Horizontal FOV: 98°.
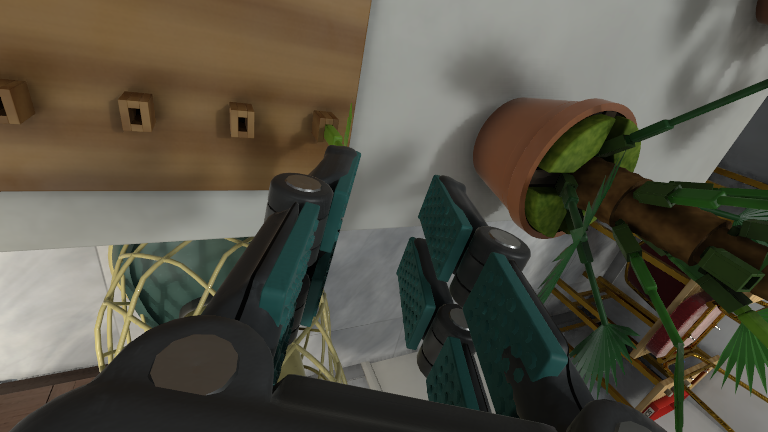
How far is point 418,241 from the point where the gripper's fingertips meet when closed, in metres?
0.022

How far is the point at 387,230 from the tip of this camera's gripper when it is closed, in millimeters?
1300

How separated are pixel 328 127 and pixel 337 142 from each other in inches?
1.04

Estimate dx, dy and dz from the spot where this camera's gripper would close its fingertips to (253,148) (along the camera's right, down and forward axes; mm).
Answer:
(-113, -67, 168)

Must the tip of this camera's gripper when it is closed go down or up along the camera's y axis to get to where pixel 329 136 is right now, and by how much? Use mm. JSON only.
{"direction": "up", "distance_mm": 72}

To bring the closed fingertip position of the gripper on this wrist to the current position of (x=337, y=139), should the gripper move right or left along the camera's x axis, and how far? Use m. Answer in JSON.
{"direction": "left", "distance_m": 0.035}

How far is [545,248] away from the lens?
2000mm

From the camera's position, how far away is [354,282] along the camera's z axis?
1.511 metres

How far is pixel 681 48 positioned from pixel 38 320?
1683 millimetres

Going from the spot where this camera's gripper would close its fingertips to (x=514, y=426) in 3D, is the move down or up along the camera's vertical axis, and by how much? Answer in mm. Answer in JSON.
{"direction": "down", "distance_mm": 20}

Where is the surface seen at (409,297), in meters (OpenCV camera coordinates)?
(0.009, 0.030, 0.126)

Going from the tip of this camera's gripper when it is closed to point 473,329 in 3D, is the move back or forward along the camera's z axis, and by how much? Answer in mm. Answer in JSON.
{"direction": "back", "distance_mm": 44}

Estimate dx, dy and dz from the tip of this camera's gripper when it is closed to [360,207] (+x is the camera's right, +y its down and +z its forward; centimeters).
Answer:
(-2.6, -1.8, 25.9)

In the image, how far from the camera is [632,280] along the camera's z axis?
2.262 m

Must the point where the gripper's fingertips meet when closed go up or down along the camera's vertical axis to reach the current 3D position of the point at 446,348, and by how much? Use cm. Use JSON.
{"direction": "down", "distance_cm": 3.0}

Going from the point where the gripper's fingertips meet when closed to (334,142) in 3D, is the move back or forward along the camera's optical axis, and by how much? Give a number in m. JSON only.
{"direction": "forward", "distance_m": 0.135}

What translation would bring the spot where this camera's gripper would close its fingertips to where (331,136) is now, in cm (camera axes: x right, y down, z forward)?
(-4.0, -7.1, 13.8)

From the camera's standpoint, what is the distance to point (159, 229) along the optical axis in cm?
31.1

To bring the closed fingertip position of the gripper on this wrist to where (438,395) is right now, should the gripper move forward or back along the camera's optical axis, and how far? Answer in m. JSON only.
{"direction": "back", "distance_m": 0.034}
